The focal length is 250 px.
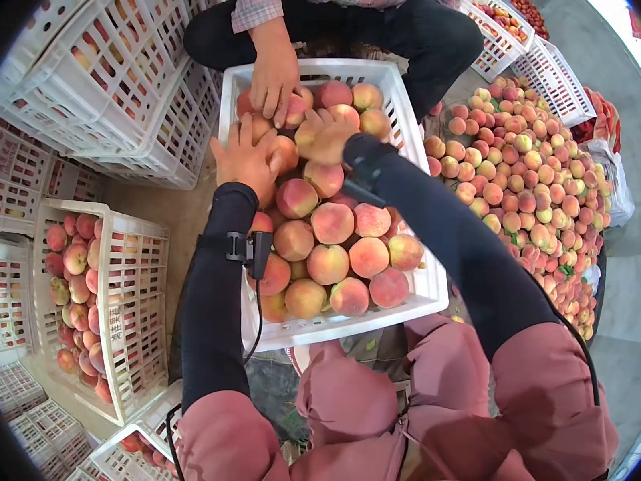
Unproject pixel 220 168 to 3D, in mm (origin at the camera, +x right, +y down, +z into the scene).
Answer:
(-151, -107, 338)

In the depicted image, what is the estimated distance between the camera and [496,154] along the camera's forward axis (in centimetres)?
66.4

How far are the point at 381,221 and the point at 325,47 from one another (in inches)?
20.82

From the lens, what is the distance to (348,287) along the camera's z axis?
400 millimetres

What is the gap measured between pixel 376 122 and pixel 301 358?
0.583 meters

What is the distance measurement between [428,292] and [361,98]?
0.414 meters

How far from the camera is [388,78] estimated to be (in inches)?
16.49

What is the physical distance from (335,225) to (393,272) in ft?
0.435

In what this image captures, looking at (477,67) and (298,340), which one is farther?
(477,67)

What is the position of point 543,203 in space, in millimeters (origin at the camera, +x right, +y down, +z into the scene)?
(709, -116, 533)

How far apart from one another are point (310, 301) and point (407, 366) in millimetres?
201

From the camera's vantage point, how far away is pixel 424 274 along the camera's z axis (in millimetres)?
445

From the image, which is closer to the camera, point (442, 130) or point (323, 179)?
point (323, 179)

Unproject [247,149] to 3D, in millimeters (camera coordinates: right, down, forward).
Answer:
(-113, -138, 347)

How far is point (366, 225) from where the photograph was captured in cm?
41.1

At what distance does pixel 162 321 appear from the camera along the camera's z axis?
59.3 centimetres

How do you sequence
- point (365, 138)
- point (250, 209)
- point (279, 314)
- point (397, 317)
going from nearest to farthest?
1. point (365, 138)
2. point (250, 209)
3. point (397, 317)
4. point (279, 314)

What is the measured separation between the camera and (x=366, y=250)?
0.397 meters

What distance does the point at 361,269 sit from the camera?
1.333 feet

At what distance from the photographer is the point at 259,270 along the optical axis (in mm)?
342

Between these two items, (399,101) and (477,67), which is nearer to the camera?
(399,101)

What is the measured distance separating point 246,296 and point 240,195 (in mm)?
157

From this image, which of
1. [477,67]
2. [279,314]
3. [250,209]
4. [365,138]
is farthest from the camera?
[477,67]
